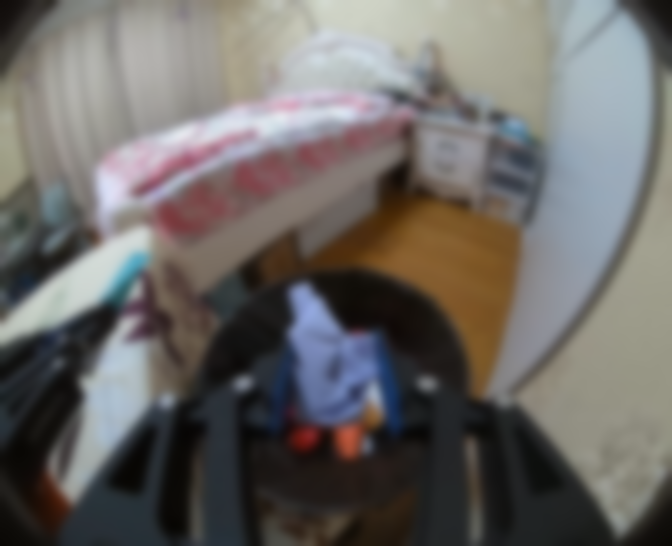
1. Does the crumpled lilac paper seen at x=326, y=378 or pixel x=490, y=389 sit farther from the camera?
It's pixel x=490, y=389.
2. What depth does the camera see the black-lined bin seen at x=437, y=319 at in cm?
Depth: 26.2cm.
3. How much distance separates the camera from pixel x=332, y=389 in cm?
Depth: 9.3cm.
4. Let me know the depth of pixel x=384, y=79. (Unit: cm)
Roughly 161.1cm.
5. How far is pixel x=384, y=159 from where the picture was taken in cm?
About 138.1cm from the camera.
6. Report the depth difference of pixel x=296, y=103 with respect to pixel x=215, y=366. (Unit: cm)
It's 123.4cm deeper.
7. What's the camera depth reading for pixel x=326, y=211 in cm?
Estimated at 119.5cm.
